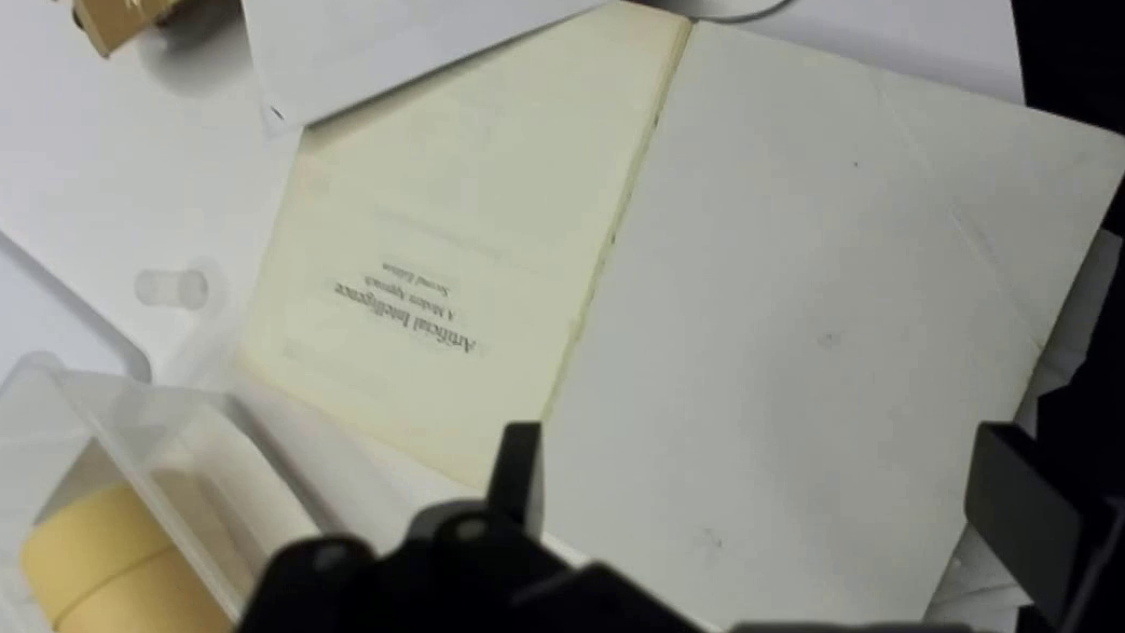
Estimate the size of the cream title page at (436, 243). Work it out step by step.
True size ≈ 20.6 cm
Endpoints: (366, 436), (511, 43)
Size in the image = √((511 - 366)² + (436 - 43)²) = 419 px
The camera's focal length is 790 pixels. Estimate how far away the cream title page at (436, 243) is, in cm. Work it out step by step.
Distance from the camera = focal length × true size / size in the image = 790 × 20.6 / 419 = 38.8 cm
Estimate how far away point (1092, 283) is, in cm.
33.7
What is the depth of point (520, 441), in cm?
14.8
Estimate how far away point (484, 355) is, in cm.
38.2
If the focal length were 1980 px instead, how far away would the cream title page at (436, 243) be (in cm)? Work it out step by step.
Distance from the camera = focal length × true size / size in the image = 1980 × 20.6 / 419 = 97.3 cm
